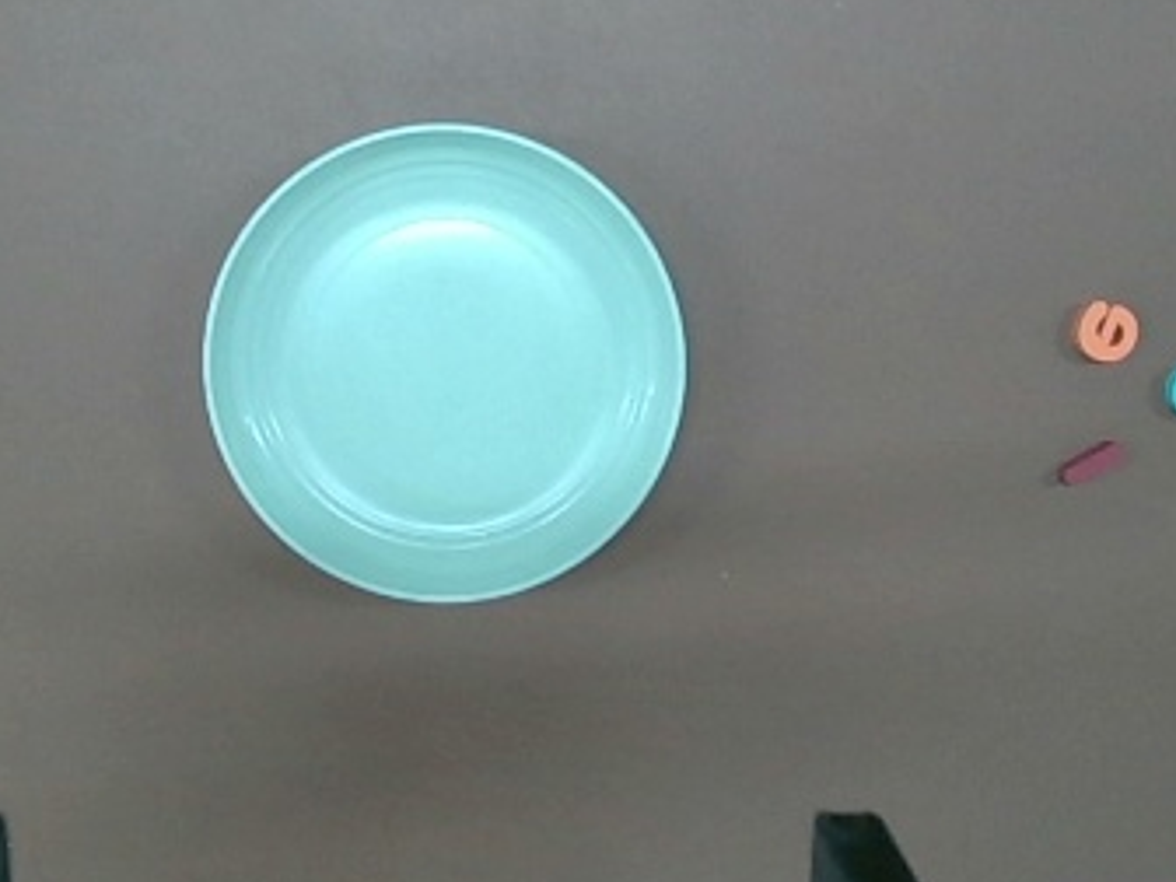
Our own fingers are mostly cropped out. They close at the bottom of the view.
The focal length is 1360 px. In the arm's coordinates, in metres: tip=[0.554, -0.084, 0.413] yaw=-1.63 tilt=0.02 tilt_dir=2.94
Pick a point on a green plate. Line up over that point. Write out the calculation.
Green plate: at (446, 365)
Spot straight below the gripper: (480, 371)
Error right in the image ~ -0.015 m
Error up in the image ~ 0.002 m
Image right, in the arm's axes = (cos(yaw), sin(yaw)) = (cos(-1.63), sin(-1.63)) = (-0.059, -0.998)
Image up, in the arm's axes = (-sin(yaw), cos(yaw)) = (0.998, -0.059)
Move = error right * image right + error up * image up = -0.015 * (-0.059, -0.998) + 0.002 * (0.998, -0.059) = (0.003, 0.015) m
Target = tip + move = (0.554, -0.084) + (0.003, 0.015) = (0.557, -0.069) m
Length of the move = sqrt(0.003**2 + 0.015**2) = 0.015 m
Lined up already (within 0.02 m)? 0.015 < 0.02, so yes
